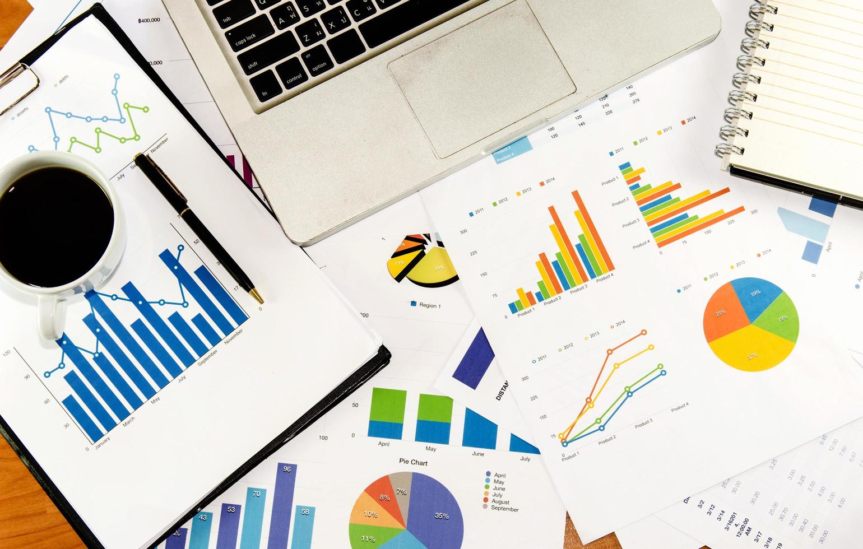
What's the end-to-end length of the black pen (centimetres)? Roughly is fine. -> 13 centimetres
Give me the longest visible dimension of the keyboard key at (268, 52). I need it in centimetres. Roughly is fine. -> 4 centimetres
